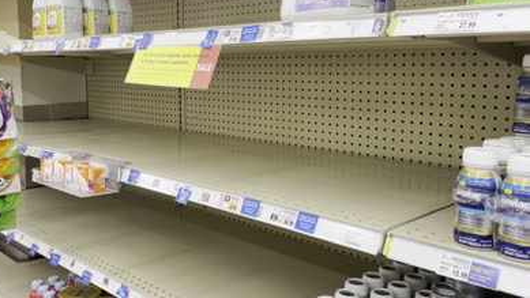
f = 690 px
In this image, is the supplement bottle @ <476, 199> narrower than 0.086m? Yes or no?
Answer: Yes
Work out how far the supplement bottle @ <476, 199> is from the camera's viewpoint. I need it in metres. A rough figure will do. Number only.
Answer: 1.1
